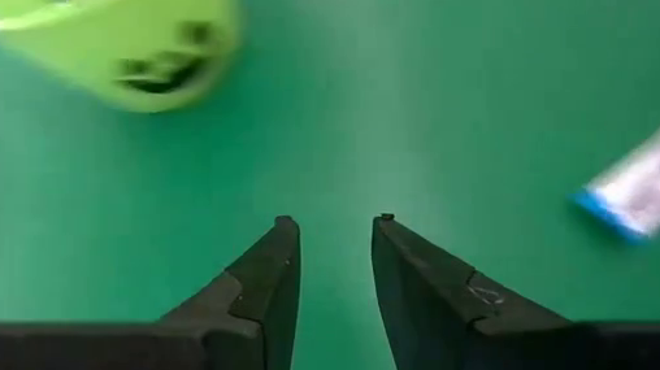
forward distance from the gripper tips along the approach axis to the blue-and-white bar @ (656, 177) = 4.1 inches.
side offset from the gripper to the blue-and-white bar @ (656, 177) = 6.9 inches right.
